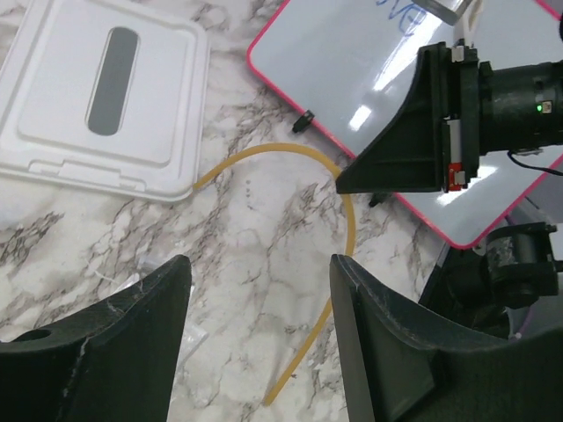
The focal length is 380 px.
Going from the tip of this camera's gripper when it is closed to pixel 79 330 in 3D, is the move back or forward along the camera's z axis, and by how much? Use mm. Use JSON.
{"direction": "back", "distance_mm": 72}

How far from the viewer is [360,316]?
3.90 inches

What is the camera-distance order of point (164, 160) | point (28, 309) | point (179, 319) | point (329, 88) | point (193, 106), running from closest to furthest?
point (179, 319)
point (28, 309)
point (164, 160)
point (193, 106)
point (329, 88)

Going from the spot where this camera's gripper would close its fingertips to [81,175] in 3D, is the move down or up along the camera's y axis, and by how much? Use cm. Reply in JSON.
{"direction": "up", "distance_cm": 5.7}

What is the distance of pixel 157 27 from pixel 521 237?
0.526 m

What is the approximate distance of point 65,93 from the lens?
41.3 centimetres

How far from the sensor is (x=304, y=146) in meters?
0.533

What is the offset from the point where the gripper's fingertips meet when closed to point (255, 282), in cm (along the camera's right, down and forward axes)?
(-2.1, 5.9, 27.6)

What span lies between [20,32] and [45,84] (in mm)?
81

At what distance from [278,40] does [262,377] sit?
43.0 centimetres

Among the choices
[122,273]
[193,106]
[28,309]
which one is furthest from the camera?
[193,106]

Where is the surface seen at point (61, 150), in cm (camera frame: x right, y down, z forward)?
(-22.5, -6.1, 38.6)

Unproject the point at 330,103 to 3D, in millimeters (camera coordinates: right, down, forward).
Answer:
(67, -149, 527)

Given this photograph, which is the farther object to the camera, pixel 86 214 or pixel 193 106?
pixel 193 106

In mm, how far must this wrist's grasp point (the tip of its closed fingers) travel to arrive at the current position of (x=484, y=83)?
203

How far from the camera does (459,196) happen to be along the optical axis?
51.9 centimetres

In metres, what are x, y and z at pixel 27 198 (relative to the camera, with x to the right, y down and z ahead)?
(-0.246, -0.012, 0.365)

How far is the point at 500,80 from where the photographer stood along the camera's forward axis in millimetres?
249

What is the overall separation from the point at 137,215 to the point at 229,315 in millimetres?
143

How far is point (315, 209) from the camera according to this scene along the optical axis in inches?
19.83

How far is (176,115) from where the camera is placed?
1.516 ft

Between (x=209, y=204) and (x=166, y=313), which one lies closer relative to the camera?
(x=166, y=313)

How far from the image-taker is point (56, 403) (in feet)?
0.189

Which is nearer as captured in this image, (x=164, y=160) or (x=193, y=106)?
(x=164, y=160)

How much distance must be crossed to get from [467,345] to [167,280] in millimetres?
83

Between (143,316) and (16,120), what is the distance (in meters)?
0.388

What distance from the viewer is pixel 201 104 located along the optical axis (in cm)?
48.6
